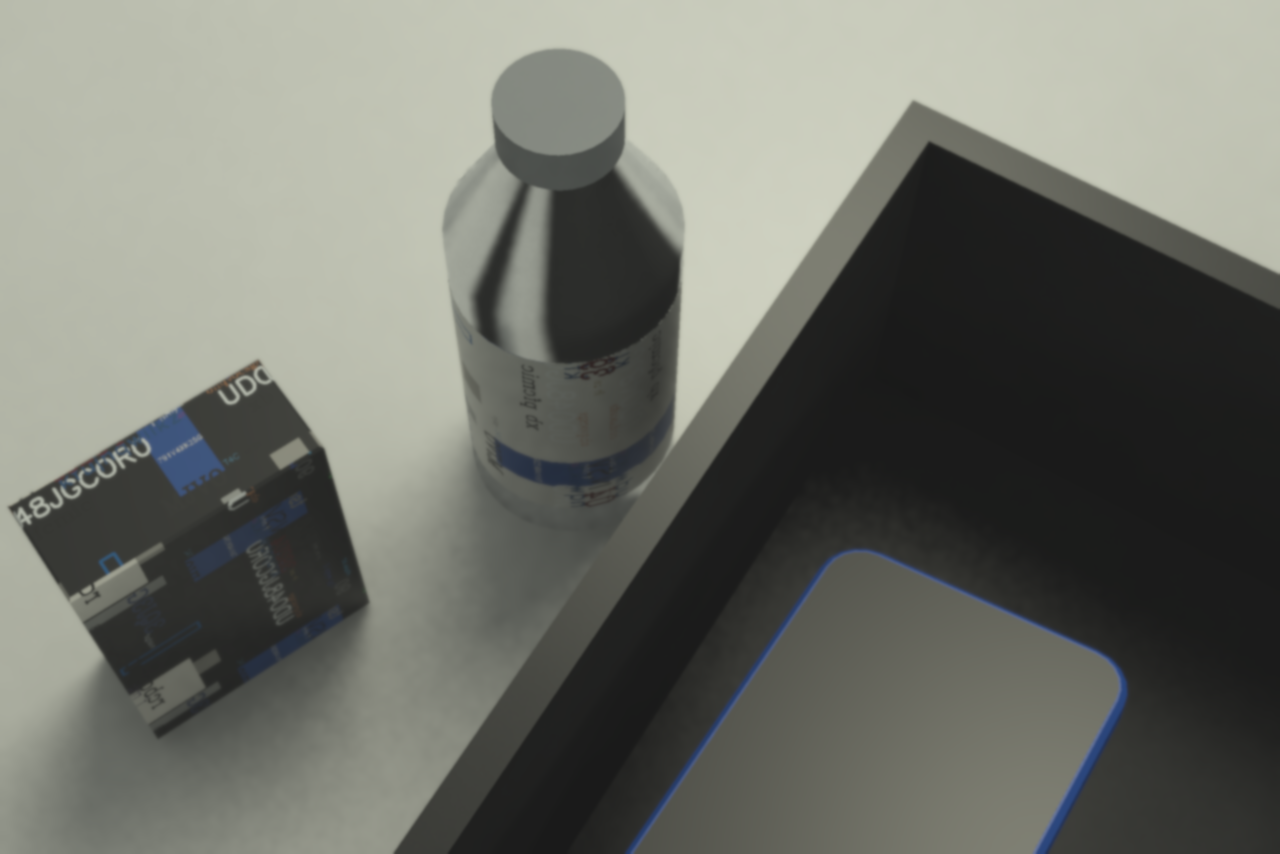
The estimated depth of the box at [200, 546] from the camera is 44.4 centimeters.
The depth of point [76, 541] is 43.3 centimeters.
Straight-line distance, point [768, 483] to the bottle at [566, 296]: 8.7 centimeters.
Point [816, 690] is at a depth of 42.5 centimeters.
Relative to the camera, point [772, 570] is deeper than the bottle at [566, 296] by 9.4 centimeters.
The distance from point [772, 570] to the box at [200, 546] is 16.8 centimeters.
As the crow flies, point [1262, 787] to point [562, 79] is 26.9 centimeters.
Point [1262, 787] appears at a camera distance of 50.3 centimeters.
